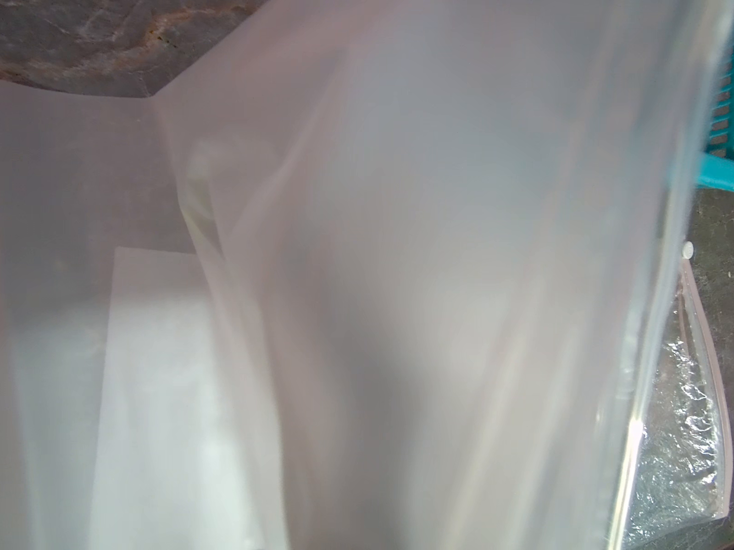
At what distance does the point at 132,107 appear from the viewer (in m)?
0.162

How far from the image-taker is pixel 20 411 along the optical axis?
148mm

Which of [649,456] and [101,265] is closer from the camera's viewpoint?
[101,265]

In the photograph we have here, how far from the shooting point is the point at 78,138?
0.154 metres

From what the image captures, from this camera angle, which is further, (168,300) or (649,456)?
(649,456)

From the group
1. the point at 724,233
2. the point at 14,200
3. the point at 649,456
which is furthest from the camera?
the point at 724,233

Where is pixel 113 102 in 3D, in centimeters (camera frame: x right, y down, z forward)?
(-13.4, -8.5, 15.9)

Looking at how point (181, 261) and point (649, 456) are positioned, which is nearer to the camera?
point (181, 261)

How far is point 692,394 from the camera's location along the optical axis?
1.056ft

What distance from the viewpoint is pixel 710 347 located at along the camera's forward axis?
330 mm

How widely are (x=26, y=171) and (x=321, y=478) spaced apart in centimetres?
21.0

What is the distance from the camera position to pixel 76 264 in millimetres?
154

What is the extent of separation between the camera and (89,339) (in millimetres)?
156

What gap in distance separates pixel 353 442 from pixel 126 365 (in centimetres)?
13.2

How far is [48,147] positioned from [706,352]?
1.834ft

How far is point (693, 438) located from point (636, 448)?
3.66 inches

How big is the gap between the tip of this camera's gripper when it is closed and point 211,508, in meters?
0.139

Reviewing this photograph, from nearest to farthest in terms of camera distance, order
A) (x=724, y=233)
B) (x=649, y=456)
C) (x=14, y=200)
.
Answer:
(x=14, y=200), (x=649, y=456), (x=724, y=233)

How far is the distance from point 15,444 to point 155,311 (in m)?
0.084

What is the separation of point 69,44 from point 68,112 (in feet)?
0.107

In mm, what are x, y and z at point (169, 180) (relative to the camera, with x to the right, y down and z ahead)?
(-109, -49, 167)

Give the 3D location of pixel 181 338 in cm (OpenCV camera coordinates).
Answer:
(-10.2, 3.3, 16.9)

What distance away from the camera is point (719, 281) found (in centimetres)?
33.5

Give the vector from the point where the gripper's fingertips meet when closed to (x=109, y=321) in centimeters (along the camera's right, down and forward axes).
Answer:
(-13.3, -2.7, 6.3)

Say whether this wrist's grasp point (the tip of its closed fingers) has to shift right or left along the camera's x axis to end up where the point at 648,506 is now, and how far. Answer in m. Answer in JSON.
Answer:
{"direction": "right", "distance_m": 0.273}

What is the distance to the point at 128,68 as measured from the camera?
161mm

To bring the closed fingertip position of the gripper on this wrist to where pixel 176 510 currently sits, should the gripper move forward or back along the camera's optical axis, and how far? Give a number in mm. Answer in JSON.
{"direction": "forward", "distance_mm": 74}
